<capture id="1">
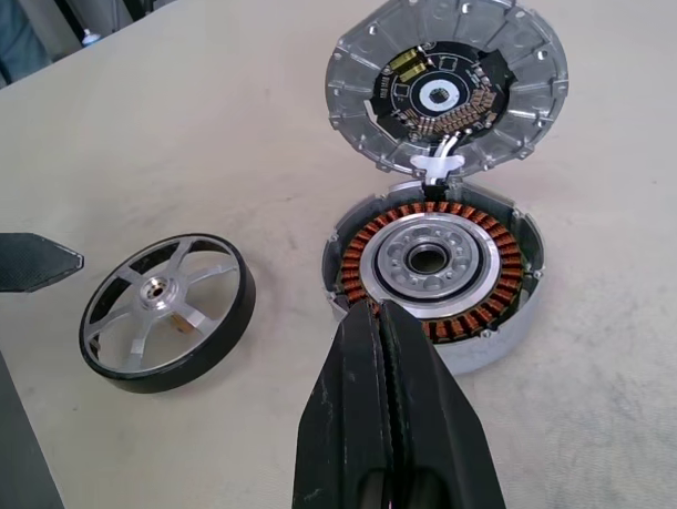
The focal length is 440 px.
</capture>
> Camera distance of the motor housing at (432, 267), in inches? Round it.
7 in
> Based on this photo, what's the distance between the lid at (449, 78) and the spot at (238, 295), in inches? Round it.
5 in
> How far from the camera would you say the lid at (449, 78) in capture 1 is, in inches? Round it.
6 in
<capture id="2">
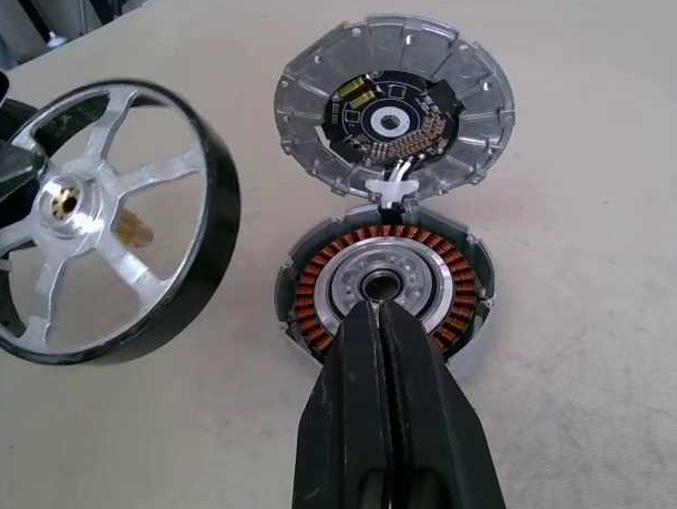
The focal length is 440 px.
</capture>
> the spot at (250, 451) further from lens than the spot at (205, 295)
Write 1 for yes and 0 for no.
1
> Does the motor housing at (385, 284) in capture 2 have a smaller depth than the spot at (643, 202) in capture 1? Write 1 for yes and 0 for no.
1
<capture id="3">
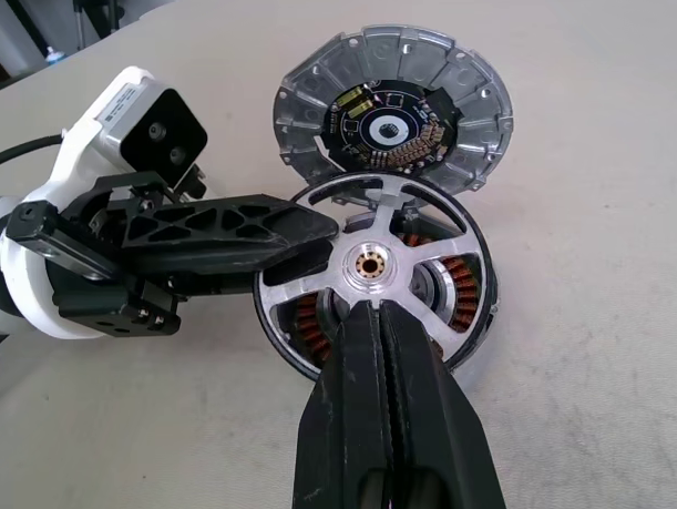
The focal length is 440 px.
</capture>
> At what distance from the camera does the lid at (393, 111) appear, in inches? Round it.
6 in
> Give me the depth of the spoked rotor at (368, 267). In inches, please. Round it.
5 in
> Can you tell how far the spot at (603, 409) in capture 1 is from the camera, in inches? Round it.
6 in
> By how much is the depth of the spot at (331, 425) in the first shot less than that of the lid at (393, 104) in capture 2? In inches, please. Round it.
4 in
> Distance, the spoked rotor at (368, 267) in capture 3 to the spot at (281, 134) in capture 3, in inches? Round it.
3 in
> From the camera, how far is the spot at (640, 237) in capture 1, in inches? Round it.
8 in
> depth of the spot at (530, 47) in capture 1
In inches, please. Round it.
6 in
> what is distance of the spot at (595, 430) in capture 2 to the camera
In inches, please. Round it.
6 in
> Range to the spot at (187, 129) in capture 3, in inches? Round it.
8 in
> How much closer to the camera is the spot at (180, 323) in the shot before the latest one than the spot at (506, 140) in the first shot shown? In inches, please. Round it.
3 in
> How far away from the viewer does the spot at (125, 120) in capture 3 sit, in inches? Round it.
7 in
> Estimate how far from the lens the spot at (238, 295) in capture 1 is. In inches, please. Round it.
7 in
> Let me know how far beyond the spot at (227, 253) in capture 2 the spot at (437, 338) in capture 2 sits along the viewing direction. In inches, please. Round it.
2 in
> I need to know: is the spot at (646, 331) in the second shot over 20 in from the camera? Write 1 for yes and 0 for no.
0
